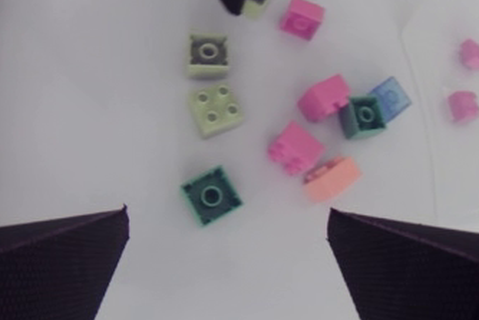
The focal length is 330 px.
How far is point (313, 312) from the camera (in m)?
0.216
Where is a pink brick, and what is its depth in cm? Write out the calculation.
Position in the image: (297, 151)
Edges: (278, 136), (313, 166)
Apparent span = sqrt((313 - 278)^2 + (166 - 136)^2) = 46 px
Actual span: about 3.2 cm
Distance = focal length * actual span / apparent span = 330 * 3.2 / 46 = 23.0 cm
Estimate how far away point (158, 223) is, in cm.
22.0
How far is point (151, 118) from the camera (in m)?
0.244
